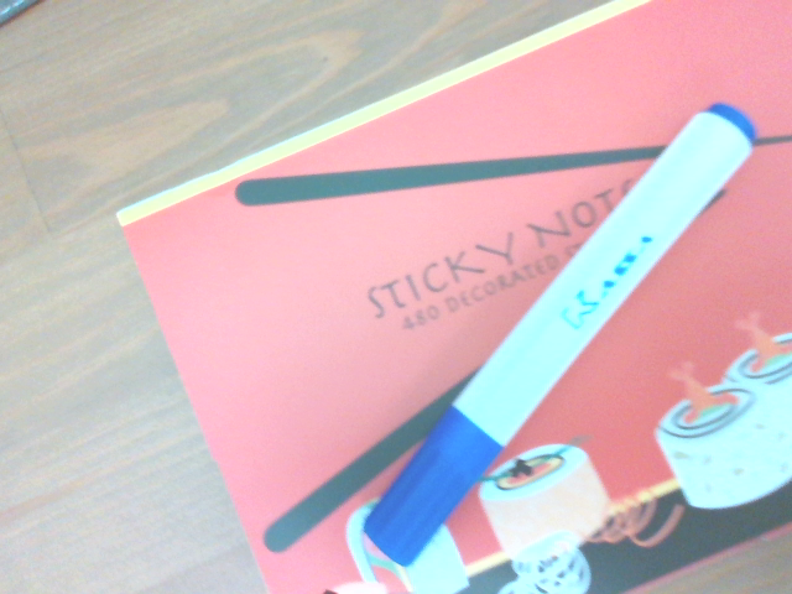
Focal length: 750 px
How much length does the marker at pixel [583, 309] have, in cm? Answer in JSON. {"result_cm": 13.1}
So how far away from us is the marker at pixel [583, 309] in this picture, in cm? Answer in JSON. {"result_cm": 17.2}
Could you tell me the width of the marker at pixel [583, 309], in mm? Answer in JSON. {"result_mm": 15}
